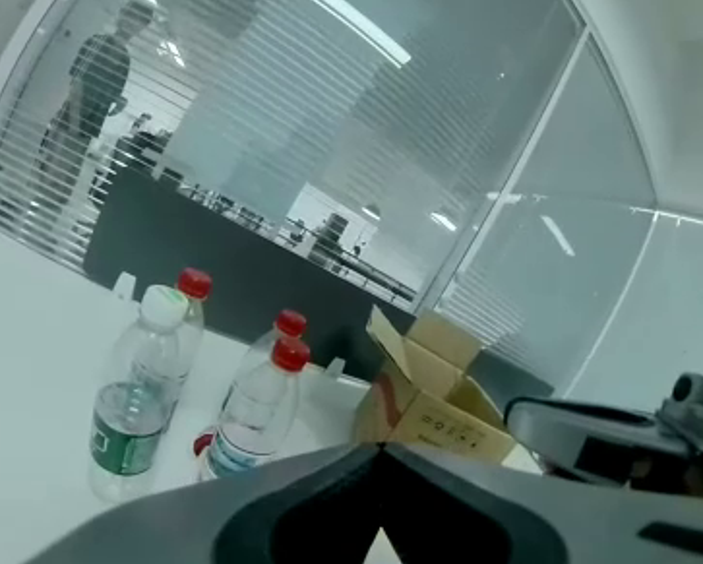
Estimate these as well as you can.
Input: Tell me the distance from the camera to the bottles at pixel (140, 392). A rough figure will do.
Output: Depth: 8 in.
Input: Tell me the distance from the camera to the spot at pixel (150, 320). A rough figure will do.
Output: Depth: 8 in.
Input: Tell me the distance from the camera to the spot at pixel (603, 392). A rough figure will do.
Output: Depth: 49 in.
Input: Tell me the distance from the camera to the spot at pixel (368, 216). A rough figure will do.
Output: Depth: 30 in.
